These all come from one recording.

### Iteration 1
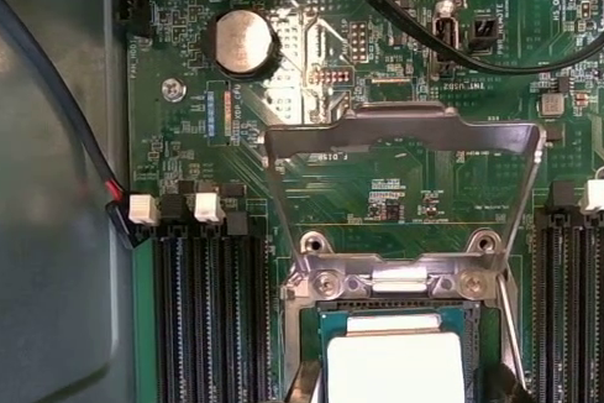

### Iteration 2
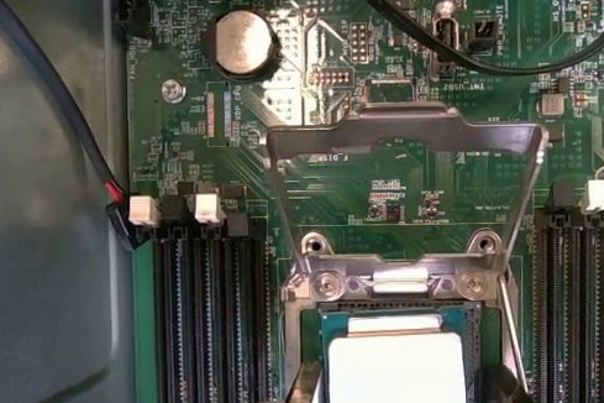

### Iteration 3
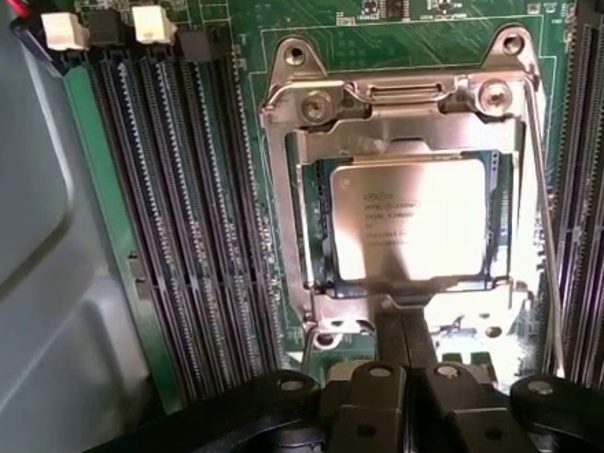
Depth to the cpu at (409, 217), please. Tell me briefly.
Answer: Somewhere near 6.0 in.
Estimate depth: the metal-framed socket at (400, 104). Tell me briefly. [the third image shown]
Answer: I'd estimate 5.6 in.
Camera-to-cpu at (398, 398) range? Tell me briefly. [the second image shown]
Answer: It's 6.1 in away.
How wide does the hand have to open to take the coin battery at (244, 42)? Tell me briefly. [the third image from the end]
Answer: It's about 0.8 in across.
